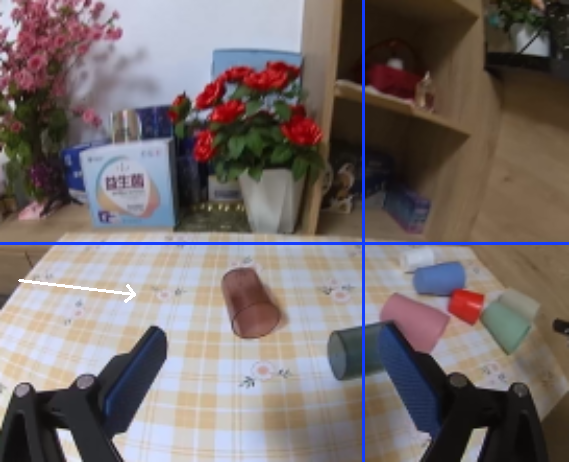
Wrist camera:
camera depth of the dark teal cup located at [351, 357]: 27.2 cm
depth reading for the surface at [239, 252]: 54.5 cm
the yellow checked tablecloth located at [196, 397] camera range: 25.3 cm
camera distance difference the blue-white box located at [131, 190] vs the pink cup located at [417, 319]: 27.4 cm
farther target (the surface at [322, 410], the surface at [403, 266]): the surface at [403, 266]
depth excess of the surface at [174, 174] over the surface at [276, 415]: 40.9 cm
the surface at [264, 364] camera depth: 31.3 cm
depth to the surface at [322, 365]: 31.9 cm
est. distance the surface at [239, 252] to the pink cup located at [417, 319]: 37.0 cm
